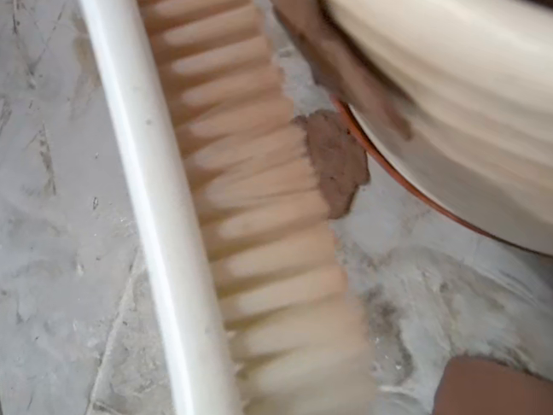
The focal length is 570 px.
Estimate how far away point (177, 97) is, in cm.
9.8
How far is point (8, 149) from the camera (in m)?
0.311
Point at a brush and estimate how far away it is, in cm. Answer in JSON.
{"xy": [262, 325], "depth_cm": 9.0}
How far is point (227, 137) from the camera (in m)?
0.097
